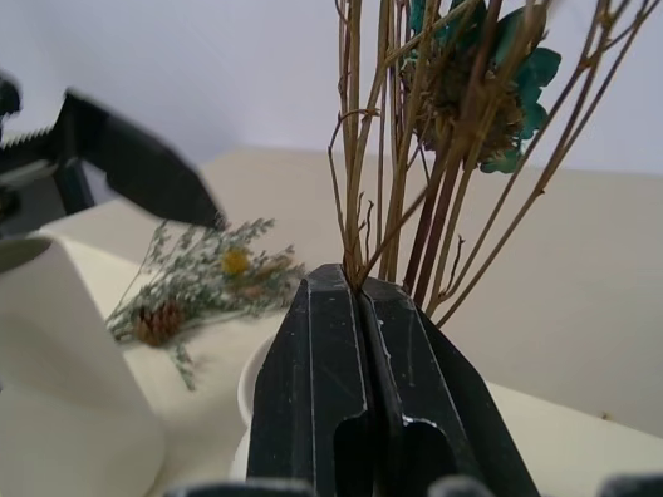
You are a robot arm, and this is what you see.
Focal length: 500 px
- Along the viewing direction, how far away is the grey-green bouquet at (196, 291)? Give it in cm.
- ~41 cm
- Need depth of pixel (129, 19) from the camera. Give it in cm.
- ~88 cm
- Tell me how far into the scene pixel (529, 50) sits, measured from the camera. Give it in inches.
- ~4 in
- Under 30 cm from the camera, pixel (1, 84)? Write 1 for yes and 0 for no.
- 1
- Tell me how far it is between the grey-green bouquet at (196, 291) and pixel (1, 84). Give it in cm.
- ~28 cm
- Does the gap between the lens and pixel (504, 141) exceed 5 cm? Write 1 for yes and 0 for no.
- 1
